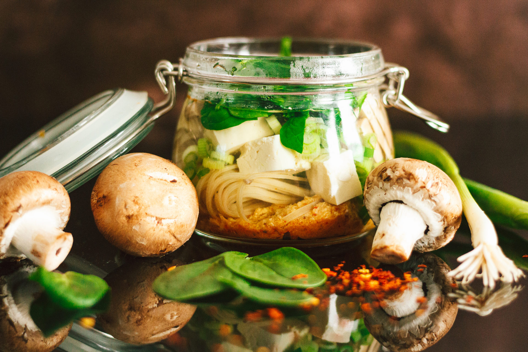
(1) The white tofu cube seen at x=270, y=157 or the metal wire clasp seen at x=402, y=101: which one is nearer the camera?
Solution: That would be the white tofu cube.
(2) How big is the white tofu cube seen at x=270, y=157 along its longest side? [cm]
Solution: That's around 3.1 cm.
